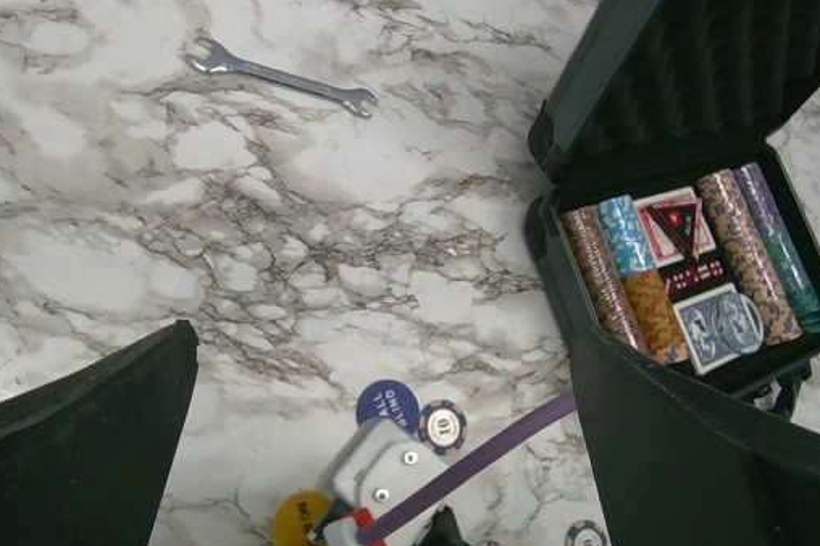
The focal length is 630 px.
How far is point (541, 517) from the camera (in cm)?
48.4
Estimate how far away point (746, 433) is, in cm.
8.4
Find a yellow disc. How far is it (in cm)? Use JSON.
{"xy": [302, 509], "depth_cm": 39.6}
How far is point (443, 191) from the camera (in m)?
0.531
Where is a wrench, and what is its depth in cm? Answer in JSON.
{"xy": [357, 100], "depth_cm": 52.2}
